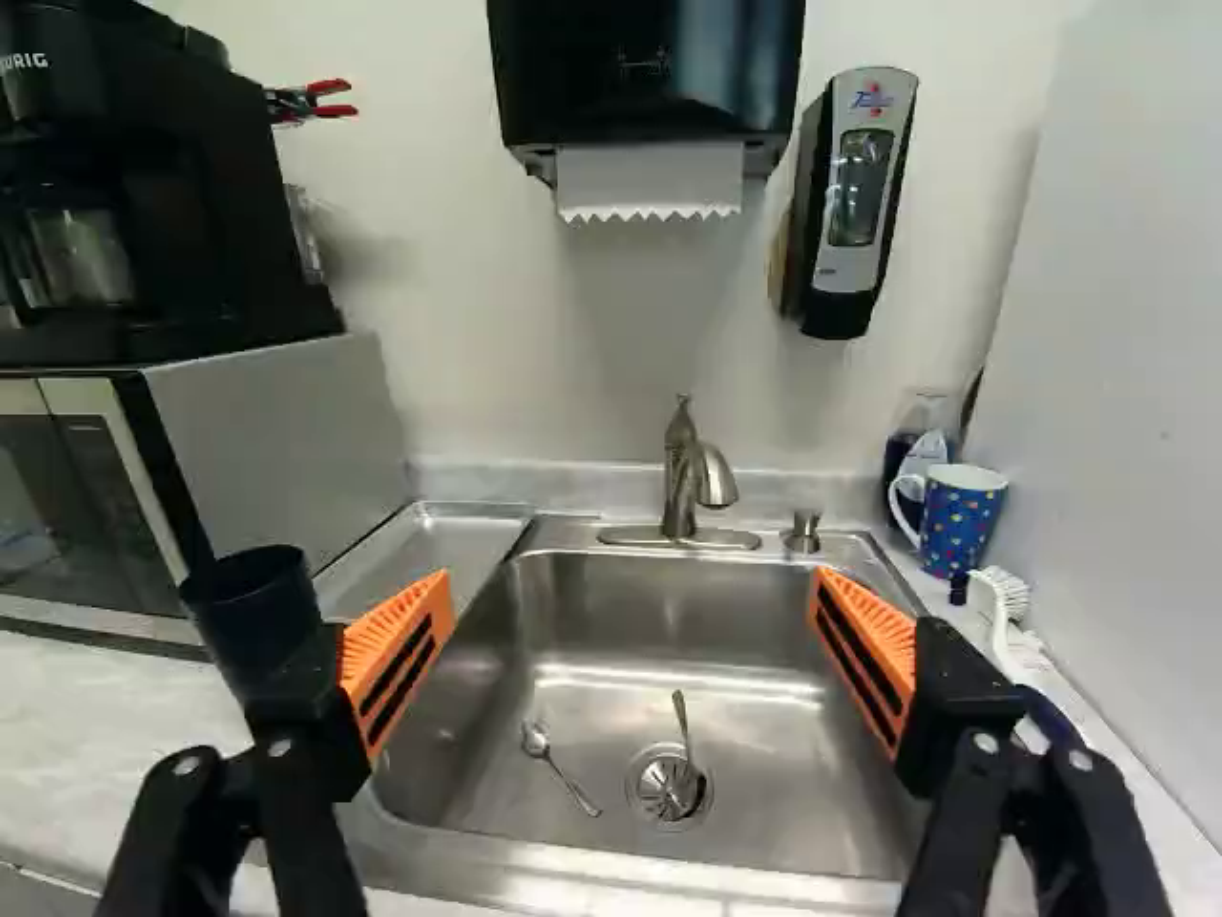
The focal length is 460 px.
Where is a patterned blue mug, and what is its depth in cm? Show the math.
Pixel: (955, 516)
Opposite edges: (948, 465), (948, 577)
Size in pixels = 577 - 465 = 112 px
Physical size ≈ 15.4 cm
Depth = focal length · physical size / size in pixels = 460 · 15.4 / 112 = 63.2 cm
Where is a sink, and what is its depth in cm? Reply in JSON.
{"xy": [573, 669], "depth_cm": 74.1}
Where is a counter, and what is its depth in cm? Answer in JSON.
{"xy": [115, 726], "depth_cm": 43.4}
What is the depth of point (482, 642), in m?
0.598
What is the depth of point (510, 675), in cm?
69.7
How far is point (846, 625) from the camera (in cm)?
15.1
